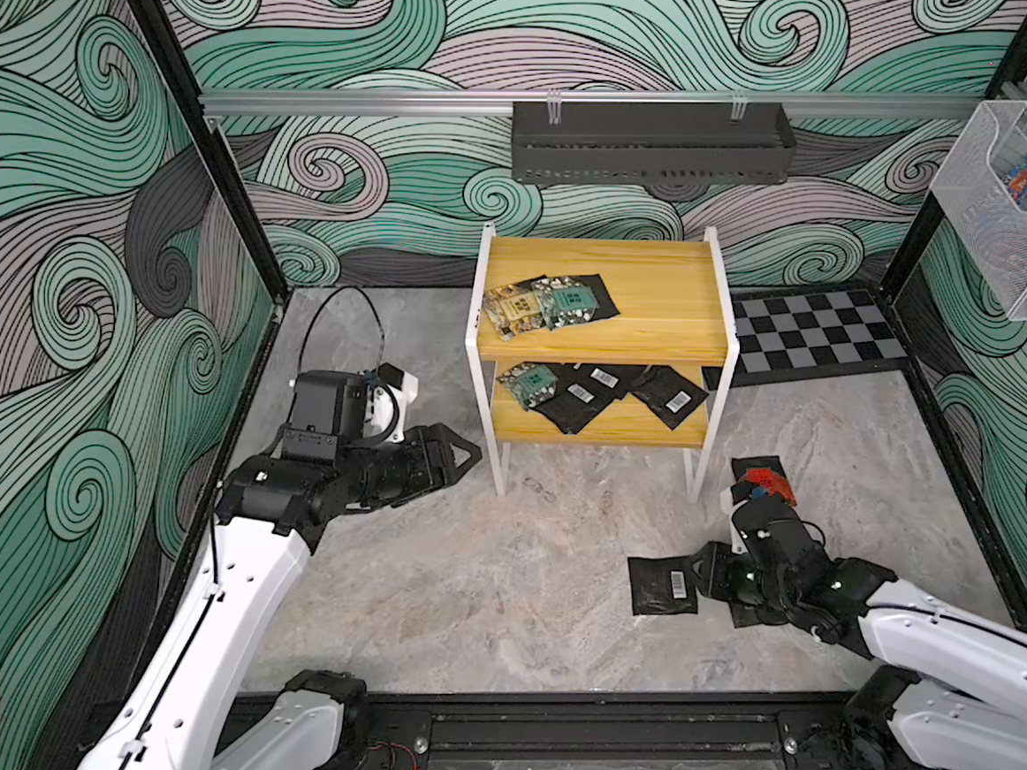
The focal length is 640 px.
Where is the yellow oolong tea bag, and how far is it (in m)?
(513, 308), 0.743 m
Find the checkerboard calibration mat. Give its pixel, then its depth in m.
(778, 333), 1.118 m
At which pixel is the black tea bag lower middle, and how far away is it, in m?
(652, 384), 0.886 m
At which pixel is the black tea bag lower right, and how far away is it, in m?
(671, 393), 0.877 m
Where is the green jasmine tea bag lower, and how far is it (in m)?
(531, 384), 0.886 m
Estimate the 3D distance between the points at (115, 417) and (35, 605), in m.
0.227
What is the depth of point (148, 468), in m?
0.884
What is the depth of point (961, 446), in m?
1.069
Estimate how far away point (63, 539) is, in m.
0.732
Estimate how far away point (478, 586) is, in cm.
87.7
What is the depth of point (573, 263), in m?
0.809
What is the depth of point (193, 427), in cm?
99.8
